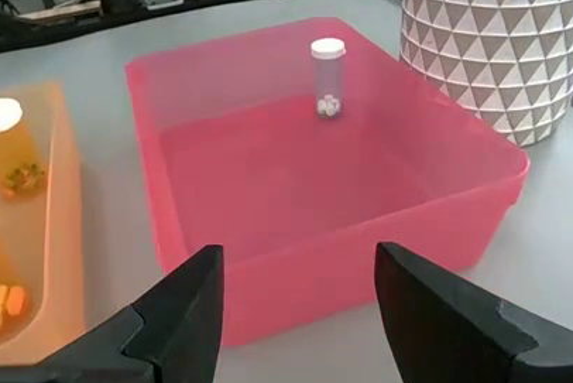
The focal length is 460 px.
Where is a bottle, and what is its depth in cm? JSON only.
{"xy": [329, 50], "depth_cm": 35.6}
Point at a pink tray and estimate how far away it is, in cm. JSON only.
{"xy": [282, 184], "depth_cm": 33.0}
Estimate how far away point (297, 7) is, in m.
0.621
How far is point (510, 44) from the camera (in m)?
0.284
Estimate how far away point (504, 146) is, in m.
0.233
